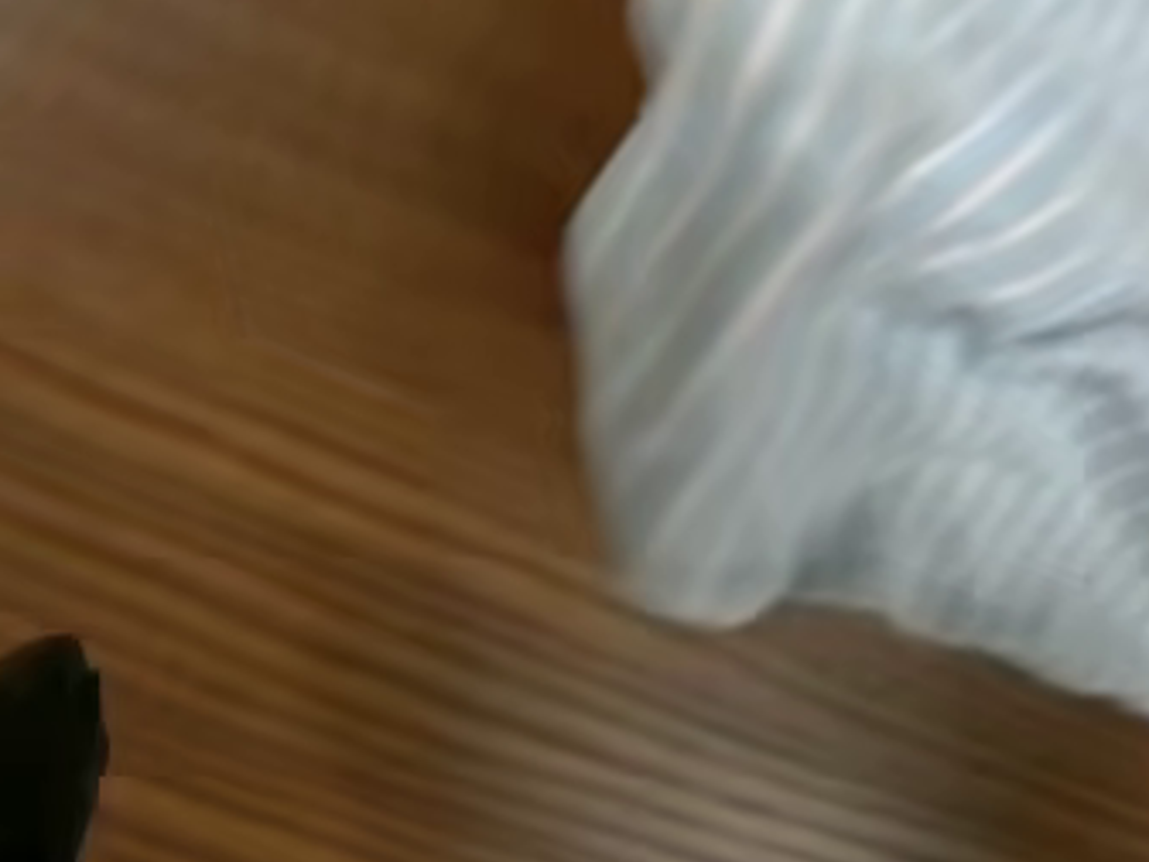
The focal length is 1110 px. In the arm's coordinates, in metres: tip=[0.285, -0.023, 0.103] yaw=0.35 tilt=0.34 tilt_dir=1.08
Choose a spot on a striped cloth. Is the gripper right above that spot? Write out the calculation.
Striped cloth: pixel (1130, 176)
Going straight down, the gripper lands at: (482, 344)
Error right in the image: about 0.134 m
Error up in the image: about 0.029 m
Image right, in the arm's axes = (cos(yaw), sin(yaw)) = (cos(0.35), sin(0.35)) = (0.939, 0.343)
Image up, in the arm's axes = (-sin(yaw), cos(yaw)) = (-0.343, 0.939)
Move = error right * image right + error up * image up = 0.134 * (0.939, 0.343) + 0.029 * (-0.343, 0.939) = (0.116, 0.073) m
Target = tip + move = (0.285, -0.023) + (0.116, 0.073) = (0.401, 0.050) m
Distance to move = sqrt(0.116^2 + 0.073^2) = 0.137 m
Lined up (within 0.02 m)? 0.137 >= 0.02, so no
